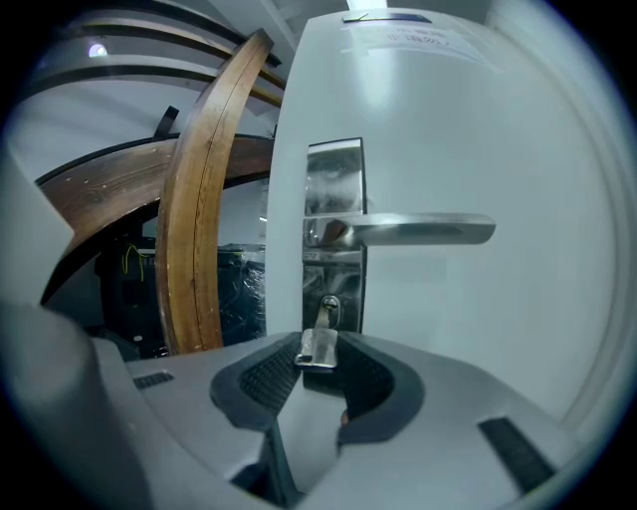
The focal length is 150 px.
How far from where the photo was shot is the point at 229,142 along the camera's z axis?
388 millimetres

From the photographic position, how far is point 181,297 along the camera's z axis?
29.7 centimetres

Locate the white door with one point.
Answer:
[477,120]

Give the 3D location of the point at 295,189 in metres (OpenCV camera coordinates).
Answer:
(-0.030, -0.081, 0.174)

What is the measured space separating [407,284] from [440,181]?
112mm

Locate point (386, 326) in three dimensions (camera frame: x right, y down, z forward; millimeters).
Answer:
(70, 73, 140)

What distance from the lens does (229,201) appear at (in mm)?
2258

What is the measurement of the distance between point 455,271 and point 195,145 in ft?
1.965

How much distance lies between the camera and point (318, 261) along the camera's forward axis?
0.159 metres

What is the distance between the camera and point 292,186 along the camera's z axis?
0.576 feet

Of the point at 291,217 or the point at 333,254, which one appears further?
the point at 291,217

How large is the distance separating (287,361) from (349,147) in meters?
0.209

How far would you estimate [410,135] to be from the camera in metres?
0.129

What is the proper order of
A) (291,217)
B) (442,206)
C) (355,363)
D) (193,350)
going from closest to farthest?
(355,363) → (442,206) → (291,217) → (193,350)

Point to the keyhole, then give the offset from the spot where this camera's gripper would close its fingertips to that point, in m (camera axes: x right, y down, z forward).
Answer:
(330,305), offset (0.019, -0.001, 0.046)

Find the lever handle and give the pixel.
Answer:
[418,230]

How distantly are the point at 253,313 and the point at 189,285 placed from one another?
1.736 feet

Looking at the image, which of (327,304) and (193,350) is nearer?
(327,304)

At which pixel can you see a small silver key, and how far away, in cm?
[318, 344], 10.2 cm

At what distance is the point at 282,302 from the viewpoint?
0.589 ft

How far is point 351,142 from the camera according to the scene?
0.148 meters

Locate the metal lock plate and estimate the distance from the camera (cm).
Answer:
[334, 168], 15.3 cm
